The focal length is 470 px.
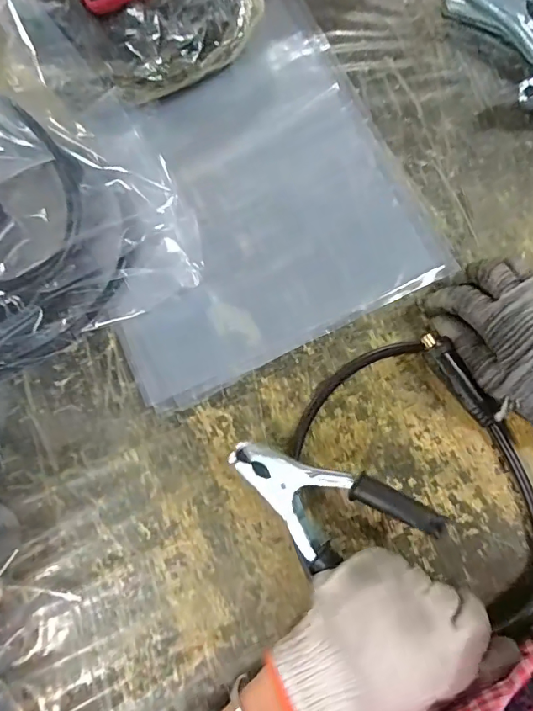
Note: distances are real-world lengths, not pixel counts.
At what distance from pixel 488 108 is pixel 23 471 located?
0.48 meters

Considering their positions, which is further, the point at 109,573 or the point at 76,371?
the point at 76,371

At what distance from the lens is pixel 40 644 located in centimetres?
34.7

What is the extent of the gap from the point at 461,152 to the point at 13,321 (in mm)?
383

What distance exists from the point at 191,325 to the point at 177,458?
0.341 feet

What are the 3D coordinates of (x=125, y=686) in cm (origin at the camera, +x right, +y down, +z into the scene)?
(-9.5, 23.0, 33.2)

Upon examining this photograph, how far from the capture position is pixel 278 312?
0.38m

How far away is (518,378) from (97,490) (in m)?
0.31

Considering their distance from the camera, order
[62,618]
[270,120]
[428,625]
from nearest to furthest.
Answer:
[428,625]
[62,618]
[270,120]

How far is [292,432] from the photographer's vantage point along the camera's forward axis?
35.4 centimetres

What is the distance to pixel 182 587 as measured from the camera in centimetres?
34.1

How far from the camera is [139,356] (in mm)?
381

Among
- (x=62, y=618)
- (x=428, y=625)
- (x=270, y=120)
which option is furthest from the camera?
(x=270, y=120)

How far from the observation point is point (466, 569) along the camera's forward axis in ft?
1.03

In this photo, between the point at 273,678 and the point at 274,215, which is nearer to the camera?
the point at 273,678

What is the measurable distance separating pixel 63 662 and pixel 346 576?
21.6 centimetres

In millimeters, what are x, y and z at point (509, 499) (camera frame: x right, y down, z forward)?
(178, 105, 319)

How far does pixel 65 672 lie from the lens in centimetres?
34.0

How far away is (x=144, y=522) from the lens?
354 millimetres

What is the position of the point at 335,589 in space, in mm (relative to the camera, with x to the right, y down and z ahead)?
(42, 138, 269)

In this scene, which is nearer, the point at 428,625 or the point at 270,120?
the point at 428,625

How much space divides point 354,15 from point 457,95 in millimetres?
120

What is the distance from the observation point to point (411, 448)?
0.34 metres
